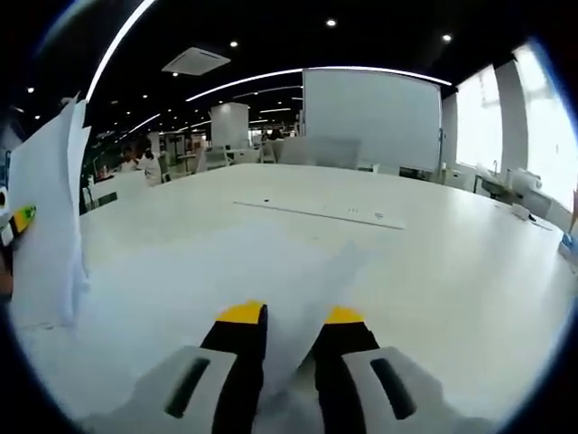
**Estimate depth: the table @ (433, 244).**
The table @ (433, 244) sits 20.0 cm from the camera.

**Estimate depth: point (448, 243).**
Point (448, 243) sits 19.9 cm from the camera.

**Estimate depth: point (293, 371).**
Point (293, 371) sits 8.2 cm from the camera.

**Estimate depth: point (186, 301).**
Point (186, 301) sits 12.7 cm from the camera.

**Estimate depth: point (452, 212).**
Point (452, 212) sits 31.3 cm from the camera.

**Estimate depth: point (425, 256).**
Point (425, 256) sits 17.9 cm from the camera.

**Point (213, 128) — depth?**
The distance from the camera to point (213, 128) is 441.2 cm.

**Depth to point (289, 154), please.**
Point (289, 154) appears at a camera distance of 105.0 cm.

